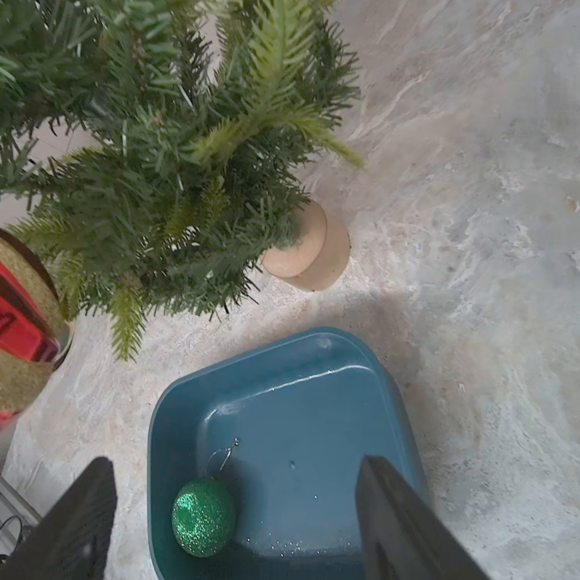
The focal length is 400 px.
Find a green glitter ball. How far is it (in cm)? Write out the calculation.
Pixel: (202, 507)
Edges: (172, 521), (235, 514)
Apparent size = sqrt((235 - 172)^2 + (521 - 514)^2) = 63 px
Real size: about 5.7 cm
Depth = focal length * real size / apparent size = 400 * 5.7 / 63 = 36.2 cm
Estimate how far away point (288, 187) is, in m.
0.248
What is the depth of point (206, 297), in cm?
22.2
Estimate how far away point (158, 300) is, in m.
0.216
